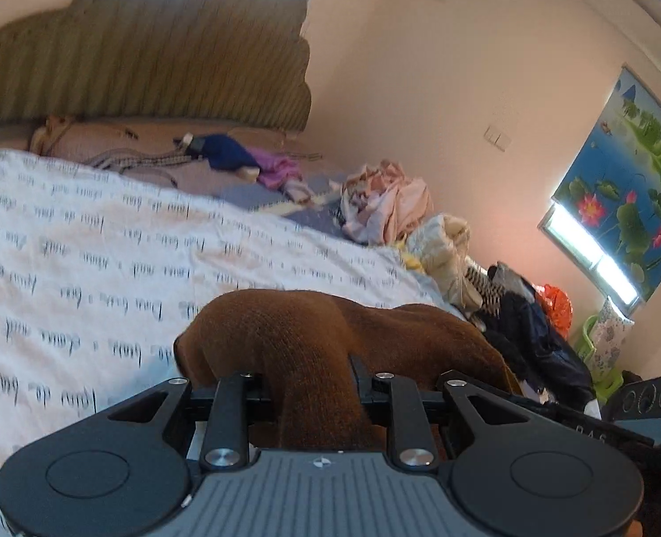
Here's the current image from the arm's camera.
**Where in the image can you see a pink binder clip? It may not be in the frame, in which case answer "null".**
null

**Quick one: the spot at 171,308 or the green padded headboard at pixel 148,58, which is farther out from the camera? It may not be in the frame, in which case answer "null".**
the green padded headboard at pixel 148,58

**How far from the camera would you say the spot at 161,58 is? Measure in centimeters.**
84.0 cm

**Checking: how far is the spot at 575,319 from my camera right now? Measure in centimeters.**
196.7 cm

